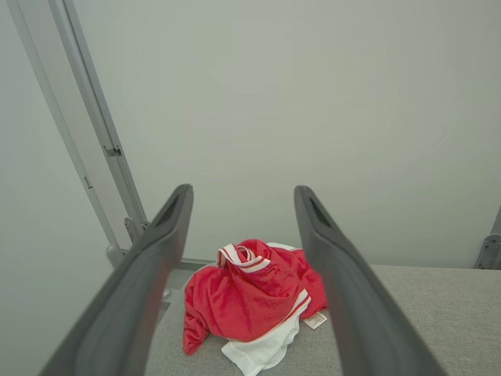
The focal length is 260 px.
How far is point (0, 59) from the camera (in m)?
0.469
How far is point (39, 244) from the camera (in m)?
0.545
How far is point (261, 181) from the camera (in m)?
0.683
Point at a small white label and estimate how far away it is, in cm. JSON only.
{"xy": [317, 319], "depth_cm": 33.3}
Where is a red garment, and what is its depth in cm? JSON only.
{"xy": [240, 294], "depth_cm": 33.4}
